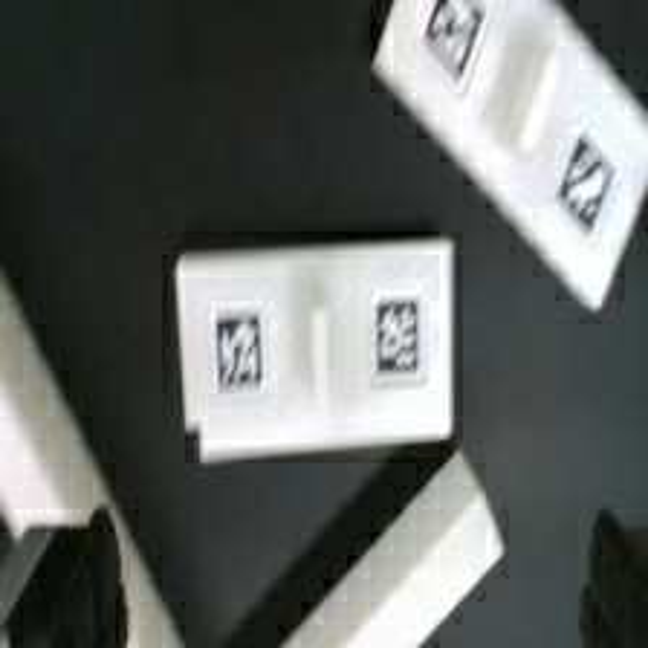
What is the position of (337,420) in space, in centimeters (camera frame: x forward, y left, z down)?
(21.5, -0.4, 2.7)

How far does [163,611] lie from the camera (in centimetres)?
23.2

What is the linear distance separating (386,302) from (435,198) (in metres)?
0.039

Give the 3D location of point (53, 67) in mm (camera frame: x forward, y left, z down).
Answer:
(203, 122, -63)

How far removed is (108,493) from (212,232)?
0.089 meters

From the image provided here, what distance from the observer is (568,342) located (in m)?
0.232

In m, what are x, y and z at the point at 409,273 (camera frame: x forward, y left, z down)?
(0.209, -0.037, -0.012)

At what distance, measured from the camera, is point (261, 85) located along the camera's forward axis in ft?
0.689

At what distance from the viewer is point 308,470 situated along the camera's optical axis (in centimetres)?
23.0

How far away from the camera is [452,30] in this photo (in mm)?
201

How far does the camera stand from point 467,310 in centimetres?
22.7

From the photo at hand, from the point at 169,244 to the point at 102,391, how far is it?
52 mm

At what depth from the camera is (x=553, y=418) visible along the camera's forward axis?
0.236m

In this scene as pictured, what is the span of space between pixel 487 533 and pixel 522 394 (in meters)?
0.050

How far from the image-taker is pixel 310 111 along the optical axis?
212 millimetres

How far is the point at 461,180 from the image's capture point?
220 millimetres

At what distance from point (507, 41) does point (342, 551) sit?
0.518ft

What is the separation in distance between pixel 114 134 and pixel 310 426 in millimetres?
117
